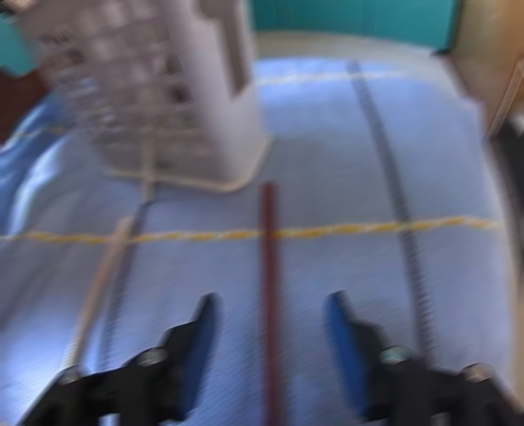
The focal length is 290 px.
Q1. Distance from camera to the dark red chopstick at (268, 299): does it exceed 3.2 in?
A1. Yes

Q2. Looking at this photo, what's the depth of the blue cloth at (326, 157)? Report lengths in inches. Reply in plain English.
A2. Around 7.6 in.

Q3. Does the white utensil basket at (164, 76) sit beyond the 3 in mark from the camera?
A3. Yes

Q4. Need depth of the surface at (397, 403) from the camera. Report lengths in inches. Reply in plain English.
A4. 2.1 in from the camera.

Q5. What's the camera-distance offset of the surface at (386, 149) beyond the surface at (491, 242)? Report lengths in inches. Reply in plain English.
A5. Roughly 2.1 in.

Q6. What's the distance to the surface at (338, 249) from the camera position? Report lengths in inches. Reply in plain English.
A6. Roughly 6.0 in from the viewpoint.

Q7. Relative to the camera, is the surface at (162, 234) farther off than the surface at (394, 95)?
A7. No

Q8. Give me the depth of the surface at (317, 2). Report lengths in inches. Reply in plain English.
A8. 51.0 in from the camera.

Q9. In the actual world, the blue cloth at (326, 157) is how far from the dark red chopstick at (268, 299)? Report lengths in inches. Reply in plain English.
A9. Approximately 4.1 in.

